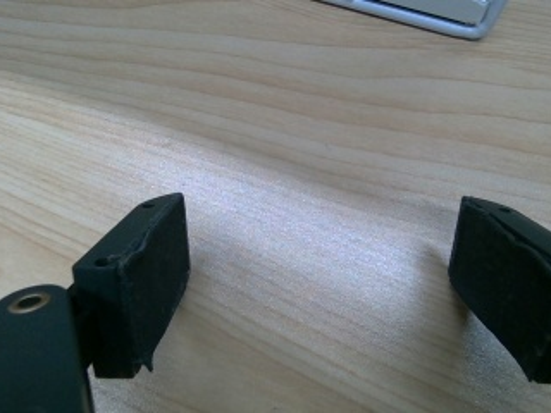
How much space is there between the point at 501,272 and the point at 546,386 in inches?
1.48

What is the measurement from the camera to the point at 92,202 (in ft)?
0.380

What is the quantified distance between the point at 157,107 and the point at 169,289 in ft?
0.249

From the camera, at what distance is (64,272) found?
105 millimetres

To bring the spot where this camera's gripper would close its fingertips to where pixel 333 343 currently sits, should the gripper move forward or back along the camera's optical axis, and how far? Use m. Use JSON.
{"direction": "back", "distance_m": 0.018}

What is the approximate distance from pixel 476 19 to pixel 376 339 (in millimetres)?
124

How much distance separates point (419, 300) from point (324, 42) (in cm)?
10.4

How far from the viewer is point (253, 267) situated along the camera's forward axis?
10.4 centimetres

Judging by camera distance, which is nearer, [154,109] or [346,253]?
[346,253]

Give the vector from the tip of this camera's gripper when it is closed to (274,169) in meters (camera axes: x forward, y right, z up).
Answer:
(0.007, -0.013, 0.018)

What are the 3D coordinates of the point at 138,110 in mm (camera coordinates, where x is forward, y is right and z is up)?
(132, -48, 33)

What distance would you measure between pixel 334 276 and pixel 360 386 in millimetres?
28

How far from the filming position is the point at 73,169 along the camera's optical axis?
0.122 meters

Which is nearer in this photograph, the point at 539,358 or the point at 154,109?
the point at 539,358

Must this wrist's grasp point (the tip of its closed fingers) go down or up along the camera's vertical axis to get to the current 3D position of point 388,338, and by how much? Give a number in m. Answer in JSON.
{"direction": "down", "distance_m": 0.027}

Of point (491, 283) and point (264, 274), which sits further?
point (264, 274)

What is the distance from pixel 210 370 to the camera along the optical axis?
0.092 meters

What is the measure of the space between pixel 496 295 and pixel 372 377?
3.6 cm

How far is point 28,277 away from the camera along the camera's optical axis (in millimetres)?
105

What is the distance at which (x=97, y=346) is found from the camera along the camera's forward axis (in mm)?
66

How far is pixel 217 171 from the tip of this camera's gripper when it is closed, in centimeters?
3.7

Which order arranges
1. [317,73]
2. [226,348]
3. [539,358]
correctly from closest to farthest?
[539,358]
[226,348]
[317,73]

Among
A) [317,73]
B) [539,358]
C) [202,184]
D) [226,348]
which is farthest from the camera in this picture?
[317,73]

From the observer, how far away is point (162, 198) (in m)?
0.089

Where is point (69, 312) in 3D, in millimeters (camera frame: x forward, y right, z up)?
(59, -32, -17)

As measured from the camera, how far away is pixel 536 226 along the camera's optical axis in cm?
7.1

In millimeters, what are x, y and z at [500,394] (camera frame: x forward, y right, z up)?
(87, 54, -45)
